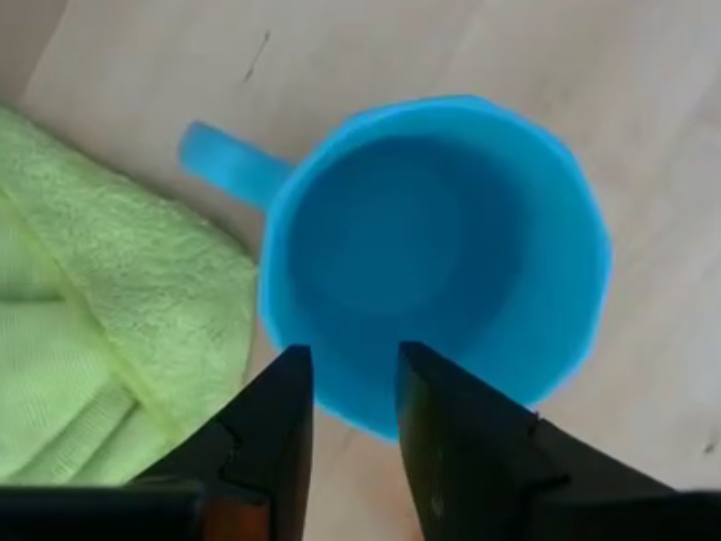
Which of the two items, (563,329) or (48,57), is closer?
(563,329)

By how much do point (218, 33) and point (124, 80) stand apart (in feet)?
0.132

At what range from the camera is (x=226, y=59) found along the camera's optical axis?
8.63 inches

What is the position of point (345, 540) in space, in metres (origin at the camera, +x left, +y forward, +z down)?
(0.007, 0.262, 0.120)

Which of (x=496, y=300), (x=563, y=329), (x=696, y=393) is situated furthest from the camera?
(x=696, y=393)

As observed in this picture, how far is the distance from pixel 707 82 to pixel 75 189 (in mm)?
247

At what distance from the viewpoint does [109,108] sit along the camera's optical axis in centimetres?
21.6

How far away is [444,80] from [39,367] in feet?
0.616

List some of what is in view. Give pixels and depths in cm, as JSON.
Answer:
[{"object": "green cloth", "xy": [9, 318], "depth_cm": 20.4}]

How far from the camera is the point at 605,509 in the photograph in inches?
1.94

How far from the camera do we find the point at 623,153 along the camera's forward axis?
24.8 cm

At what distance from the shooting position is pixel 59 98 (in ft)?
0.697

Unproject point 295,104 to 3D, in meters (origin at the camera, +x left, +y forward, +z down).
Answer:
(0.026, 0.226, -0.064)

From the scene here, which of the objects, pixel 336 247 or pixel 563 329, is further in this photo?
pixel 336 247

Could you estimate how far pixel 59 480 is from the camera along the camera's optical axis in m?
0.212

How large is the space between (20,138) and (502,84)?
0.604ft

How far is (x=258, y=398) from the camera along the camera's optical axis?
0.078 meters

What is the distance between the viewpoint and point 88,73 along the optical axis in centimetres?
21.2
